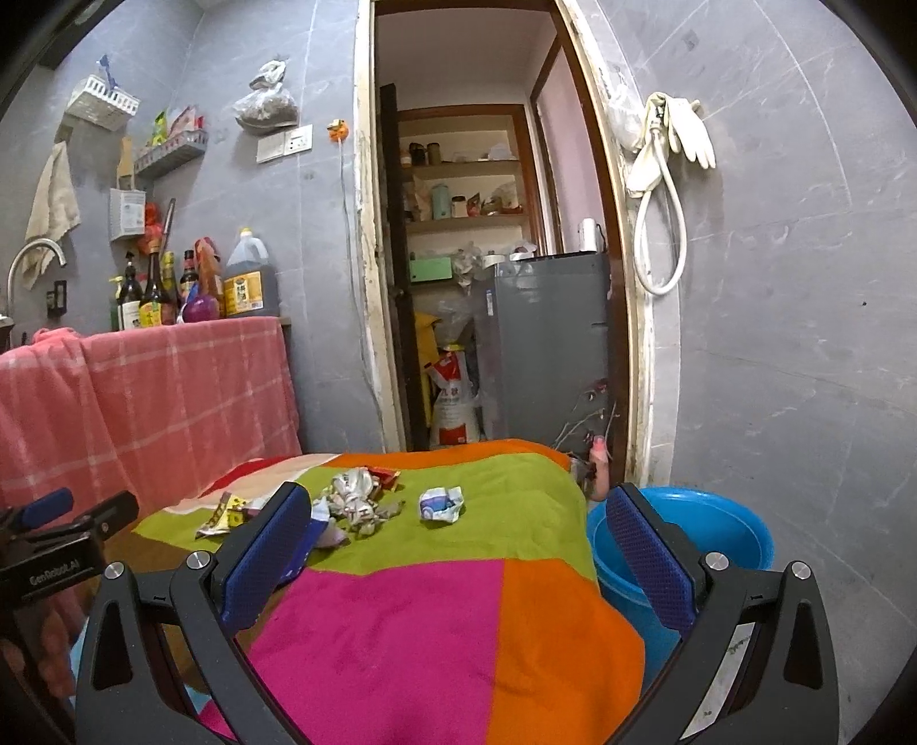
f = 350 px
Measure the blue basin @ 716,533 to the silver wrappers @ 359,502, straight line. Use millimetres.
497 millimetres.
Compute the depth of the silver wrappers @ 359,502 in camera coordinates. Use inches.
12.9 inches.
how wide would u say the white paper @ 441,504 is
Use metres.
0.044 metres.
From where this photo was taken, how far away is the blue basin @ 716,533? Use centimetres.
38.0 centimetres.
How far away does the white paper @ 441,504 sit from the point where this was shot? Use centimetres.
31.5 centimetres.
